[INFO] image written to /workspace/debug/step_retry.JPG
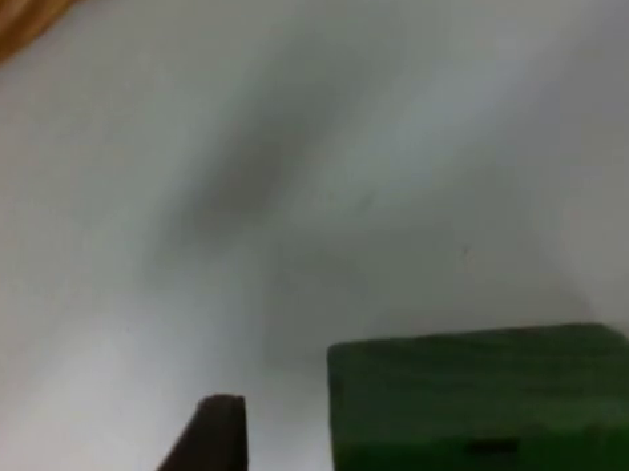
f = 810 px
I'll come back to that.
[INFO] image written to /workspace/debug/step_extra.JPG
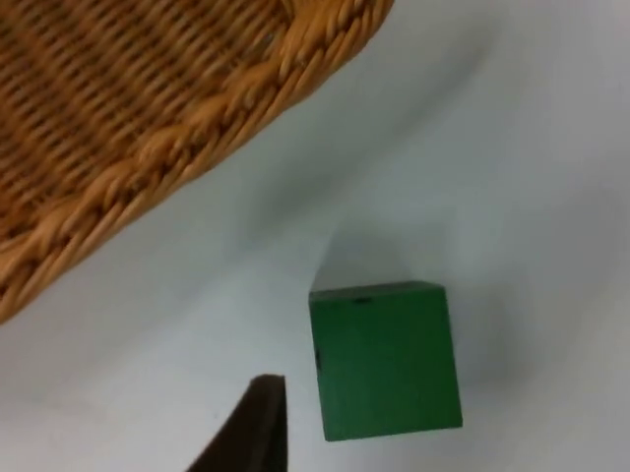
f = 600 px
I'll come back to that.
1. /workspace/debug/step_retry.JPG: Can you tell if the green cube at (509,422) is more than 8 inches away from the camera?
no
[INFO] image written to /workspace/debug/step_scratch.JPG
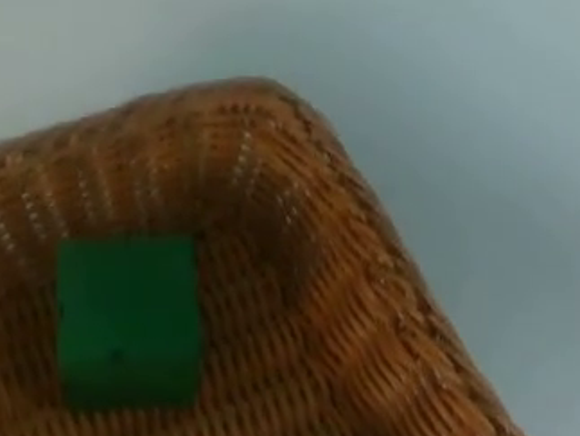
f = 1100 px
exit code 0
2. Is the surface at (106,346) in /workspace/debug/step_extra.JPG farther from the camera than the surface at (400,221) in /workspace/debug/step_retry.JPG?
yes
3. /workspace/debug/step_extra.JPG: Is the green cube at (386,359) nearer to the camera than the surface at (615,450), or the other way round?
the green cube at (386,359)
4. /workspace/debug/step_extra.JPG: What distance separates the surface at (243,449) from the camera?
around 3 inches
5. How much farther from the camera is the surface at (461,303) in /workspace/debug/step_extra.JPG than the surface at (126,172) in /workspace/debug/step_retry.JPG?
5 inches
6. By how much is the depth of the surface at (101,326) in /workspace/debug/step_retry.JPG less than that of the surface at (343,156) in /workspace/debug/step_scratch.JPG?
11 inches
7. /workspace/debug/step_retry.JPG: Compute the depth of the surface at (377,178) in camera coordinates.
around 6 inches
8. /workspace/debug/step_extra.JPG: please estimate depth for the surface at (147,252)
around 10 inches
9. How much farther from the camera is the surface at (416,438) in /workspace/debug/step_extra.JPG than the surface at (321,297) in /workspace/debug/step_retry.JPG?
4 inches
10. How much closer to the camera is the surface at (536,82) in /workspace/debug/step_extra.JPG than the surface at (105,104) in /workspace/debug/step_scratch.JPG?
10 inches
